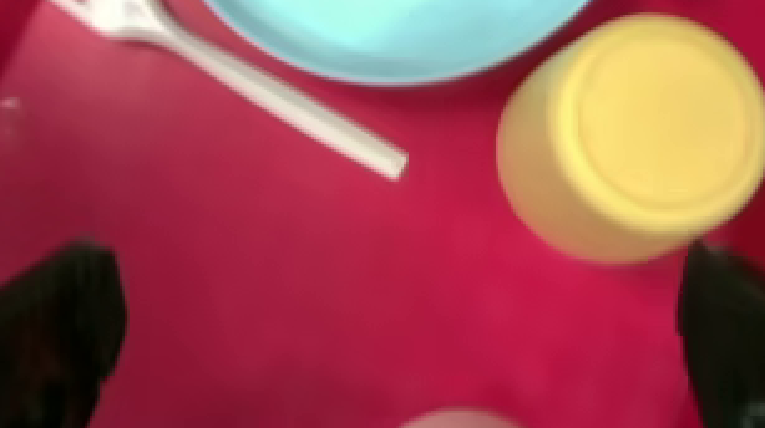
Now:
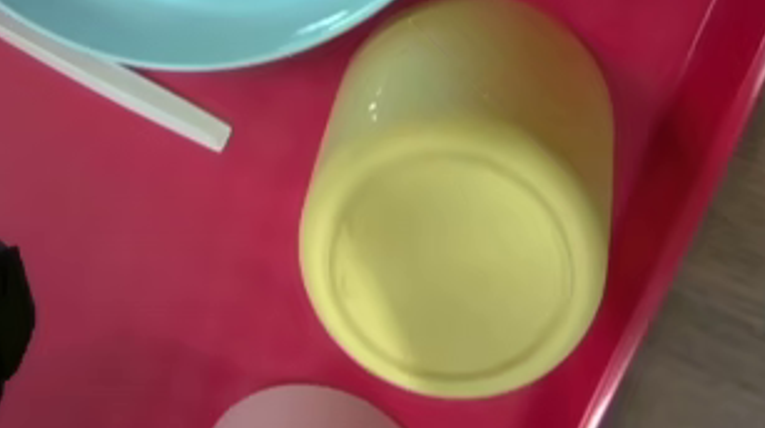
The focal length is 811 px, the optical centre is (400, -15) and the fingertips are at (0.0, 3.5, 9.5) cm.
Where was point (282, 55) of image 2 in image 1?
[463, 74]
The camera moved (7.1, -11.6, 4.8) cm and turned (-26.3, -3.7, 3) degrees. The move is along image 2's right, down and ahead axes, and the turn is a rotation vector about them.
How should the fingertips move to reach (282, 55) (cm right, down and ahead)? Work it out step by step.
In image 1: (463, 74)
Lens distortion: small
Corrected for the turn = (463, 74) rotated by (26.3, 3.7, -3) degrees = (517, -317)
Disparity in y = -317 − 55 = -372 px
Pixels from centre = -317 − (-15) = -302 px
Depth = (focal length × move down − pixels from centre × move ahead) ÷ disparity = (811 × (-11.6) − (-302) × 4.8) ÷ (-372) = (-9407.6 − (-1449.6)) ÷ (-372) = -7958 ÷ (-372) = 21.4 cm
Right of the camera = (x − centre x) × depth ÷ focal length = (282 − 400) × 21.4 ÷ 811 = -3.1 cm
Down from the camera = (y − centre y) × depth ÷ focal length = (55 − (-15)) × 21.4 ÷ 811 = 1.8 cm
From the fingertips = (right, down, depth) − fingertips = (-3.1, 1.8, 21.4) − (0.0, 3.5, 9.5) = (-3.1, -1.7, 11.9) cm
Between the fingers? no
